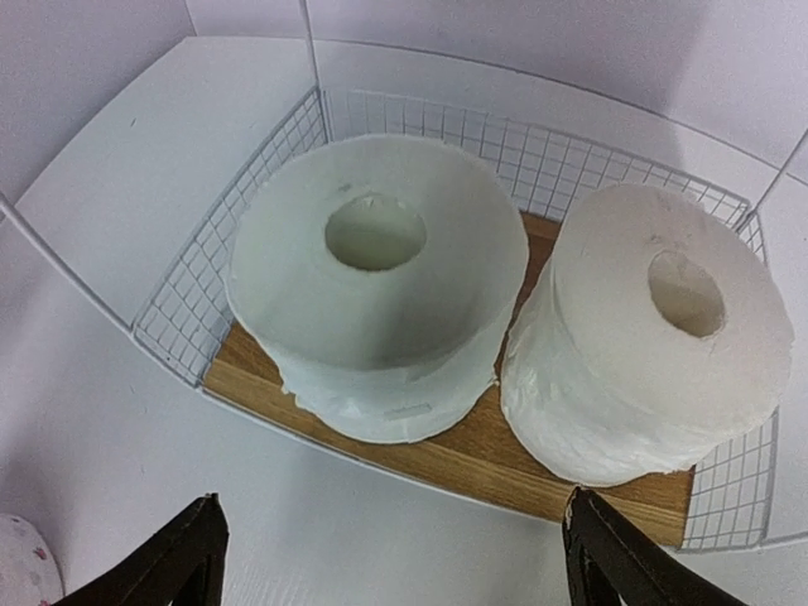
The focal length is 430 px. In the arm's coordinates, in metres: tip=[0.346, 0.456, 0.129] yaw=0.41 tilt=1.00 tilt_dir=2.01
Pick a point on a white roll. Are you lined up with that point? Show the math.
White roll: pixel (649, 356)
Where the gripper would land if lowered straight down: (405, 532)
Gap right in the image ≈ 0.085 m
Gap up in the image ≈ 0.045 m
Image right, in the arm's axes = (cos(yaw), sin(yaw)) = (cos(0.41), sin(0.41)) = (0.917, 0.399)
Image up, in the arm's axes = (-sin(yaw), cos(yaw)) = (-0.399, 0.917)
Move = gap right × image right + gap up × image up = 0.085 × (0.917, 0.399) + 0.045 × (-0.399, 0.917) = (0.060, 0.075) m
Target = tip + move = (0.346, 0.456) + (0.060, 0.075) = (0.406, 0.531) m
Length of the move = √(0.060² + 0.075²) = 0.096 m
Lined up (within 0.02 m)? 0.096 ≥ 0.02, so no
